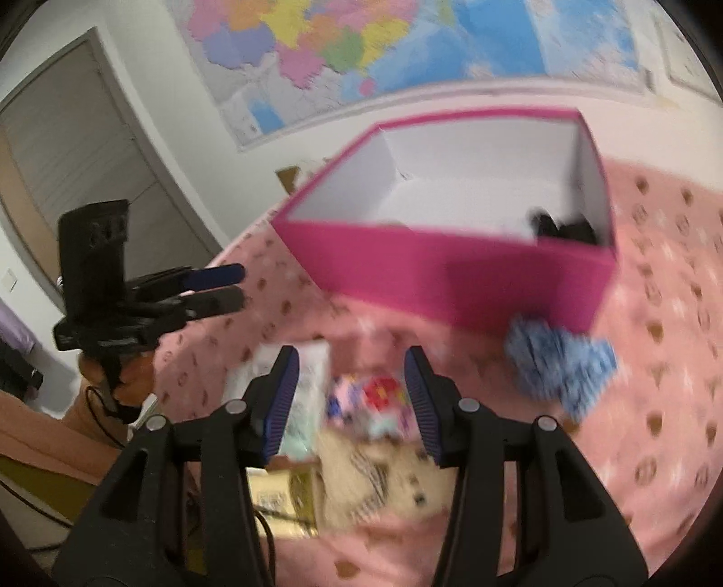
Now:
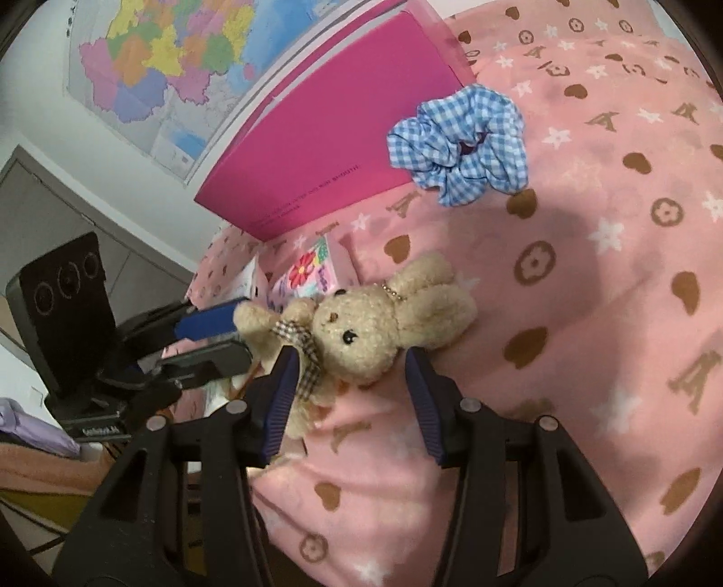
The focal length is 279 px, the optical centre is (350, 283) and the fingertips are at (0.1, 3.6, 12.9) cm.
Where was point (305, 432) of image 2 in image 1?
[342, 527]
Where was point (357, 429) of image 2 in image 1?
[392, 540]
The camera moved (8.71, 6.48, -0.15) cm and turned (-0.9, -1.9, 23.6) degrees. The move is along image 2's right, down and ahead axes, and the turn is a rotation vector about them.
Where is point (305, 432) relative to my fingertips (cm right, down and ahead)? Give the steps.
Same point in image 1: (342, 527)
Lens distortion: too large to triangulate
Depth by eye: about 12.8 cm
Right of the camera: about -2.4 cm
Down from the camera: about 7.7 cm
From the fingertips = (right, down, depth) - fingertips = (-2.4, 7.7, 12.8) - (0.1, 3.6, 12.9) = (-2.5, 4.1, -0.1) cm
Between the fingers? no
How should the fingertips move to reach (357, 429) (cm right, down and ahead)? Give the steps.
Same point in image 1: (392, 540)
Lens distortion: too large to triangulate
Depth by eye: about 12.2 cm
Right of the camera: about 0.3 cm
Down from the camera: about 7.1 cm
From the fingertips = (right, down, depth) - fingertips = (0.3, 7.1, 12.2) - (0.1, 3.6, 12.9) = (0.2, 3.5, -0.7) cm
Between the fingers? no
